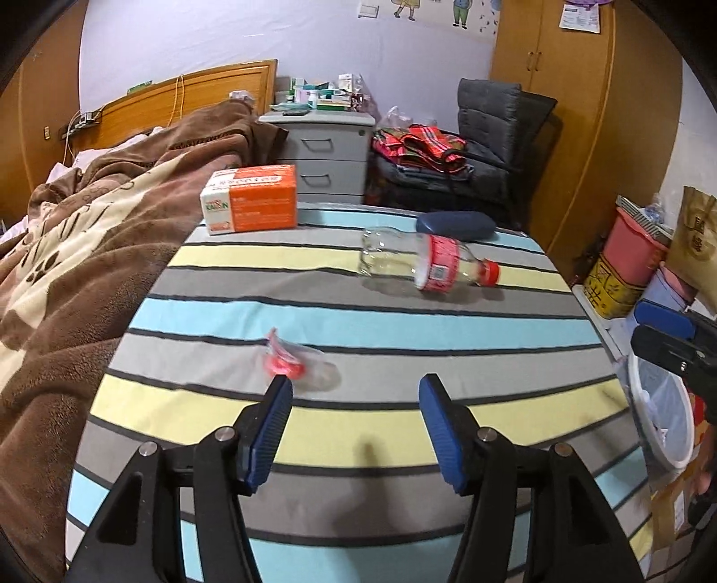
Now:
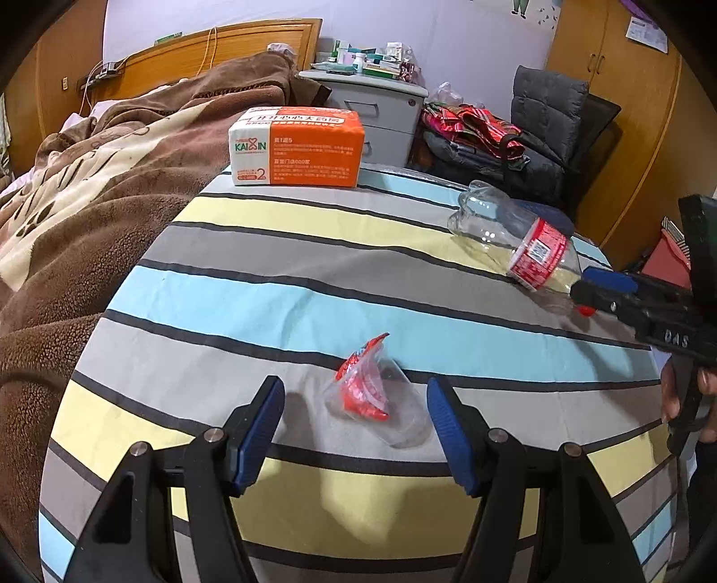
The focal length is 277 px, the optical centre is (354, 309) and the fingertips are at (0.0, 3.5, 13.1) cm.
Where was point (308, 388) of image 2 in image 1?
[257, 361]
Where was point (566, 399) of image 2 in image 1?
[460, 362]
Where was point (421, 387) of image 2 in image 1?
[332, 355]
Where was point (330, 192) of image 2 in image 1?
[277, 233]
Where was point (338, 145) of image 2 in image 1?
[278, 198]
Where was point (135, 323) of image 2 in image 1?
[150, 334]
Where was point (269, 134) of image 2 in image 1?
[229, 196]
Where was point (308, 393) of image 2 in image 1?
[258, 365]
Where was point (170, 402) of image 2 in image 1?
[176, 375]
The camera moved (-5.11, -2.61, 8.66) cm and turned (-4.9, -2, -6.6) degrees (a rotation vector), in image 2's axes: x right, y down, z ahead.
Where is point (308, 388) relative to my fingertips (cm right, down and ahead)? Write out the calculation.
In image 1: (257, 361)
Lens distortion: small
With the camera's turn undone = (257, 361) rotated by (4.9, 2, 6.6) degrees = (265, 326)
Shift in y = 326 − 388 = -62 px
Pixels from centre = 326 − 309 = 17 px
Depth = (focal length × move down − pixels from centre × move ahead) ÷ shift = (277 × (-2.61) − 17 × 8.66) ÷ (-62) = (-722.97 − 147.22) ÷ (-62) = -870.19 ÷ (-62) = 14.0 cm
Right of the camera = (x − centre x) × depth ÷ focal length = (308 − 354) × 14.0 ÷ 277 = -2.3 cm
Down from the camera = (y − centre y) × depth ÷ focal length = (388 − 309) × 14.0 ÷ 277 = 4.0 cm
Offset = (right, down, depth) − fingertips = (-2.3, 4.0, 14.0) − (0.0, 3.5, 13.1) = (-2.3, 0.5, 0.9) cm
Would the fingertips close on that exact spot? maybe
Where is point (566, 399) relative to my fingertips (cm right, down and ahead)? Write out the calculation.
In image 1: (460, 362)
Lens distortion: too large to triangulate
Estimated depth ≈ 14.9 cm
Right of the camera ≈ 15.4 cm
Down from the camera ≈ 6.5 cm
Offset = (right, down, depth) − fingertips = (15.4, 6.5, 14.9) − (0.0, 3.5, 13.1) = (15.4, 3.0, 1.8) cm
Would the fingertips close on that exact spot? no
